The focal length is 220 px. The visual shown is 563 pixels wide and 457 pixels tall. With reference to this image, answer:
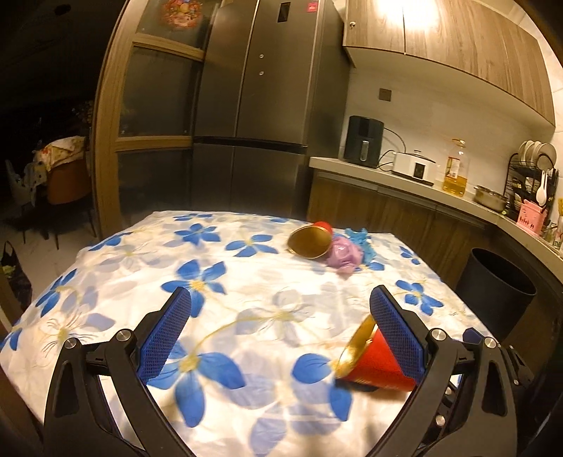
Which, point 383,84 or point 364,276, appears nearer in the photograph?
point 364,276

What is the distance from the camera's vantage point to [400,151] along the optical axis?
48.23 inches

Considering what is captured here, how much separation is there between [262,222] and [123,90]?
101.9 cm

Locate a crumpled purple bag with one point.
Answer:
[343,258]

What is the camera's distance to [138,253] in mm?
293

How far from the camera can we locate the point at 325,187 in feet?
3.334

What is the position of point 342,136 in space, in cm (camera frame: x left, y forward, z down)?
(-44.8, 140.7, -66.9)

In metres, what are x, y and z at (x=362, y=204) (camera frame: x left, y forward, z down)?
(-0.382, 0.953, -0.116)

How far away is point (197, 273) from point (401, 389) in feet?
0.955

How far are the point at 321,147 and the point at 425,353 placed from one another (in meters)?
1.163

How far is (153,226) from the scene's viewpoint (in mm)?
413

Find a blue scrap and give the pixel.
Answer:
(362,241)

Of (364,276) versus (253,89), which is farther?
(253,89)

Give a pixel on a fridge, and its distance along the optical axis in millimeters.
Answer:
[264,105], 889 millimeters

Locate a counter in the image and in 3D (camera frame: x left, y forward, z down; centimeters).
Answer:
(387, 176), at (-46.7, 84.4, -23.3)

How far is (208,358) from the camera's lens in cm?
16.6

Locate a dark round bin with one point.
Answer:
[496,292]

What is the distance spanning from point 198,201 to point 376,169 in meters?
1.122

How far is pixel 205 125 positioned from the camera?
108.2 cm

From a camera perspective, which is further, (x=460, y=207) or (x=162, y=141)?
(x=162, y=141)

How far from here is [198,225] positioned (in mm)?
464

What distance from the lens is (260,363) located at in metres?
0.178
